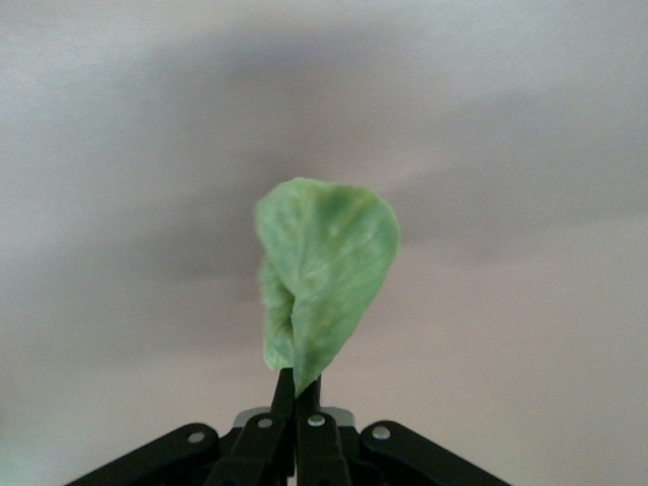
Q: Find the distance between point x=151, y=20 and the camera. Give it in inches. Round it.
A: 9
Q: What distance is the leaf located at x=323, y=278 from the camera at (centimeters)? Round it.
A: 14
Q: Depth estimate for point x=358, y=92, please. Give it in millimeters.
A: 231
